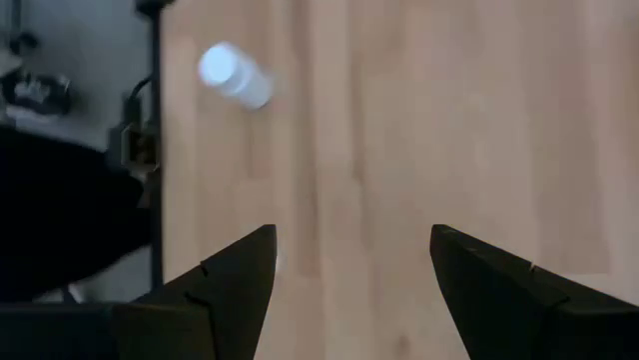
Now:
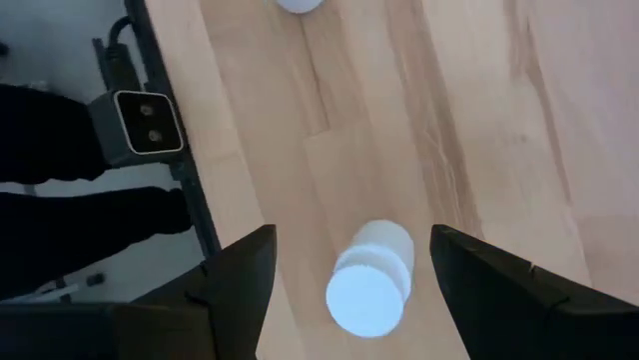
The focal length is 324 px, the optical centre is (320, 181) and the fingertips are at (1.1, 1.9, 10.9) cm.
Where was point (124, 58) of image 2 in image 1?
[137, 107]
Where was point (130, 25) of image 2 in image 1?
[149, 82]
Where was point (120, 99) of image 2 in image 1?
[126, 133]
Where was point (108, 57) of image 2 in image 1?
[127, 105]
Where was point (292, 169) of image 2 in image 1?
[223, 199]
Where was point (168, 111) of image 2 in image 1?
[154, 144]
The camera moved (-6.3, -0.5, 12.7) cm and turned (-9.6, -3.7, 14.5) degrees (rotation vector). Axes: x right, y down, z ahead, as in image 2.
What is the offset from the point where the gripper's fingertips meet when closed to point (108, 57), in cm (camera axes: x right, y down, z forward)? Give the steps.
In image 1: (127, 105)
Lens distortion: small
Without the rotation = (127, 105) rotated by (9.6, 3.7, -14.5) degrees = (128, 99)
Disparity in y = 99 - 57 = 42 px
Pixels from centre = 99 - 181 = -82 px
Depth = (focal length * move down - pixels from centre * move ahead) / disparity = (324 * (-0.5) - (-82) * 12.7) / 42 = (-162 - (-1041.4)) / 42 = 879.4 / 42 = 20.9 cm
Right of the camera ~ -13.9 cm
Down from the camera ~ -8.1 cm
From the fingertips = (right, down, depth) - fingertips = (-13.9, -8.1, 20.9) - (1.1, 1.9, 10.9) = (-15.0, -10.0, 10.0) cm
Between the fingers? no
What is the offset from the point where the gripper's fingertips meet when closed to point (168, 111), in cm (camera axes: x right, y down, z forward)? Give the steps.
In image 1: (154, 144)
Lens distortion: small
Without the rotation = (154, 144) rotated by (9.6, 3.7, -14.5) degrees = (165, 131)
Disparity in y = 131 - 111 = 20 px
Pixels from centre = 131 - 181 = -50 px
Depth = (focal length * move down - pixels from centre * move ahead) / disparity = (324 * (-0.5) - (-50) * 12.7) / 20 = (-162 - (-635)) / 20 = 473 / 20 = 23.6 cm
Right of the camera = (x - centre x) * depth / focal length = (168 - 320) * 23.6 / 324 = -11.1 cm
Down from the camera = (y - centre y) * depth / focal length = (111 - 181) * 23.6 / 324 = -5.1 cm
From the fingertips = (right, down, depth) - fingertips = (-11.1, -5.1, 23.6) - (1.1, 1.9, 10.9) = (-12.2, -7.0, 12.7) cm
Between the fingers? no
